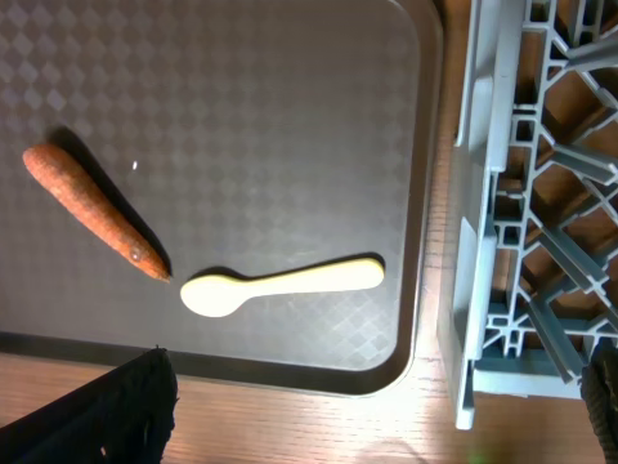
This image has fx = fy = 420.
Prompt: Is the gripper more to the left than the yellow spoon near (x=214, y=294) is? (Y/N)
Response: N

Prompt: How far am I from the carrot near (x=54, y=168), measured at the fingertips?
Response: 0.295 m

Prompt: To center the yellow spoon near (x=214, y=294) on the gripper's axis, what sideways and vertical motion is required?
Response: left by 0.122 m, down by 0.106 m

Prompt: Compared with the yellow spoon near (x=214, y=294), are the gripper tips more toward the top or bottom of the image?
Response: bottom

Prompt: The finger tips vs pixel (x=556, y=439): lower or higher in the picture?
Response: higher

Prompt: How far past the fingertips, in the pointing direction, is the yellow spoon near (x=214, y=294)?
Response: 0.197 m

